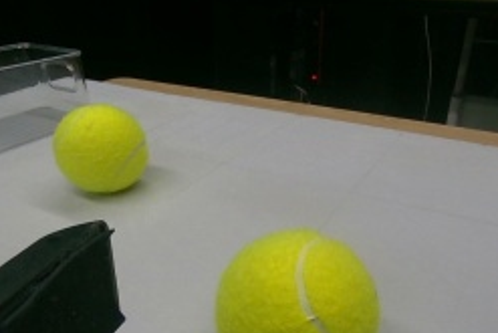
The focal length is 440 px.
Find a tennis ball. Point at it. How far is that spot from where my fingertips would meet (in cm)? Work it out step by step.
Where the fingertips would meet: pixel (328, 249), depth ≈ 11.2 cm
Tennis ball: pixel (299, 307), depth ≈ 14.9 cm
Forward = object depth - fingertip depth = 14.9 - 11.2 = 3.7 cm
Right of the fingertips ≈ -0.7 cm
Down from the fingertips ≈ 2.2 cm
Straight-line distance = √(forward² + right² + down²) = √(3.7² + (-0.7)² + 2.2²) = 4.4 cm
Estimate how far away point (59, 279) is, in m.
0.07
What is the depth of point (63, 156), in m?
0.30
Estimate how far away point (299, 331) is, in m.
0.15
